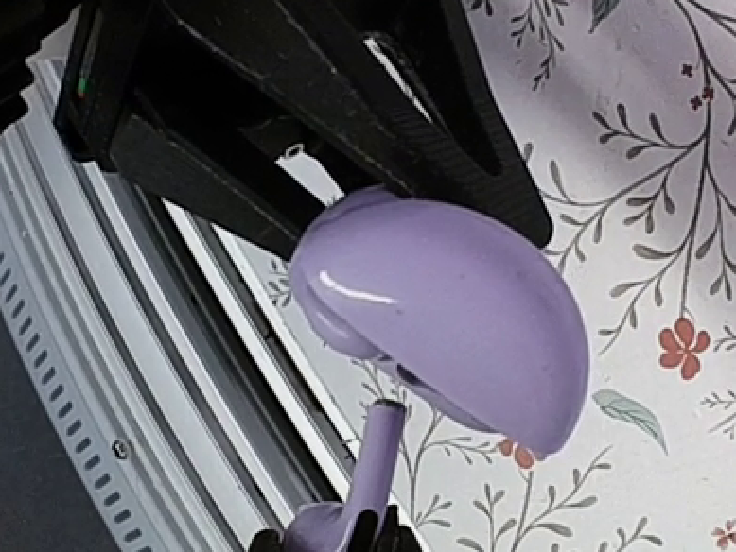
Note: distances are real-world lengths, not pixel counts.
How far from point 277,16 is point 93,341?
0.847 ft

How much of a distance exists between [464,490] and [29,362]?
0.841 ft

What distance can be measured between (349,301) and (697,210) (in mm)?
149

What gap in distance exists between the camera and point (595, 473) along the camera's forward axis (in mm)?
206

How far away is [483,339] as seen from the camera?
0.078 meters

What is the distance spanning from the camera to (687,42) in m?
0.177

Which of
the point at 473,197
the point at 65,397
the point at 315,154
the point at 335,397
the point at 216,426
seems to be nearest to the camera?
the point at 473,197

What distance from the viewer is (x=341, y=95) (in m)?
0.099

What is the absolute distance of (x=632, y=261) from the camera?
0.194 metres

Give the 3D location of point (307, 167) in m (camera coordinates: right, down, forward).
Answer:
(-0.023, -0.041, 0.241)

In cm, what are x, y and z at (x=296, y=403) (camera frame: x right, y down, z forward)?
(-2.9, 5.2, 25.9)

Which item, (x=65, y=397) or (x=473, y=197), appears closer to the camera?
(x=473, y=197)

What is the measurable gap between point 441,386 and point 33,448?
0.352 meters

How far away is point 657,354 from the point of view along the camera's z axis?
0.636 feet

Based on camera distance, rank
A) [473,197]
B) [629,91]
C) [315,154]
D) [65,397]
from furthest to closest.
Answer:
[65,397] → [629,91] → [315,154] → [473,197]

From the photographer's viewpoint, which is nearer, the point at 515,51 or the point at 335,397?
the point at 515,51

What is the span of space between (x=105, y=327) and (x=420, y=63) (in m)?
0.237

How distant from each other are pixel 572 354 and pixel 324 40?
6.0 centimetres

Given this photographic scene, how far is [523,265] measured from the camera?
0.079 m

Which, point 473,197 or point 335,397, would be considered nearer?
point 473,197

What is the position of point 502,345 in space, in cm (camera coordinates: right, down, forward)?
(1.6, 0.8, 7.8)

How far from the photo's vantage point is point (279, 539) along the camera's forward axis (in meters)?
0.089

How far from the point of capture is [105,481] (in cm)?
31.7
